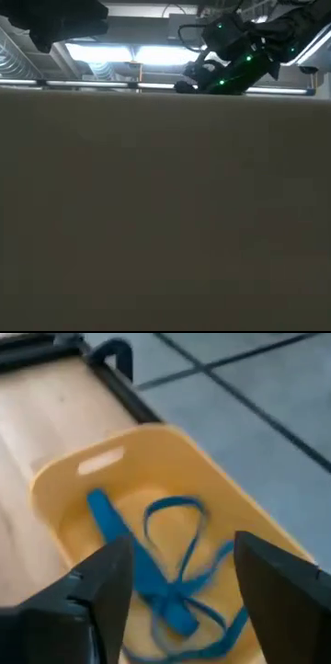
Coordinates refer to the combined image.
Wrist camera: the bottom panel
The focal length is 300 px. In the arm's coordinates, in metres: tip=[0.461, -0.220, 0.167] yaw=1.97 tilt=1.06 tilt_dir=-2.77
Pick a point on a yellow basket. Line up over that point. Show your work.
Yellow basket: pixel (162, 508)
Where the gripper would land: (152, 654)
Gap right in the picture: about 0.008 m
Gap up in the picture: about 0.135 m
Picture right, in the arm's axes = (cos(yaw), sin(yaw)) = (cos(1.97), sin(1.97)) = (-0.389, 0.921)
Picture up, in the arm's axes = (-sin(yaw), cos(yaw)) = (-0.921, -0.389)
Move = gap right * picture right + gap up * picture up = 0.008 * (-0.389, 0.921) + 0.135 * (-0.921, -0.389) = (-0.127, -0.045) m
New position = tip + move = (0.461, -0.220) + (-0.127, -0.045) = (0.334, -0.265) m
Length of the move = sqrt((-0.127)^2 + (-0.045)^2) = 0.135 m
Lined up already (within 0.02 m)? 0.135 >= 0.02, so no
